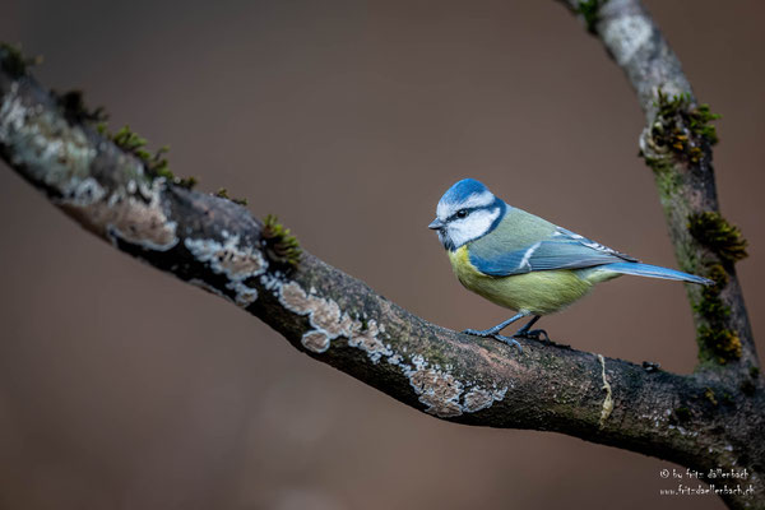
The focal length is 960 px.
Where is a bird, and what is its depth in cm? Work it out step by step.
Location: (525, 258)
Endpoints: (429, 227), (712, 283)
Span in the image = sqrt((712 - 429)**2 + (283 - 227)**2) = 288 px
Real span ~ 11.4 cm
Depth = focal length * real span / span in the image = 960 * 11.4 / 288 = 38.0 cm
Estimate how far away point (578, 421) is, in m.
0.351
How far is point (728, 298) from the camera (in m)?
0.396
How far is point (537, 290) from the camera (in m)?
0.373
